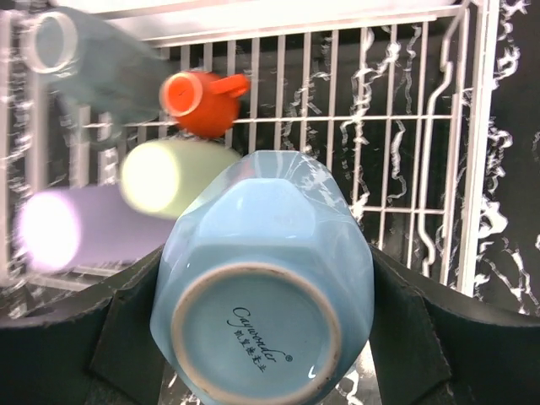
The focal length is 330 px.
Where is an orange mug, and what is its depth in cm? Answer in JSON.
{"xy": [201, 99], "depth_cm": 28.8}
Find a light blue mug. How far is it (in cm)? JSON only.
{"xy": [261, 321], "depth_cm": 8.7}
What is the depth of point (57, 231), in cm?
24.0
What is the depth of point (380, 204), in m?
0.348
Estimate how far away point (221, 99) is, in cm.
30.7
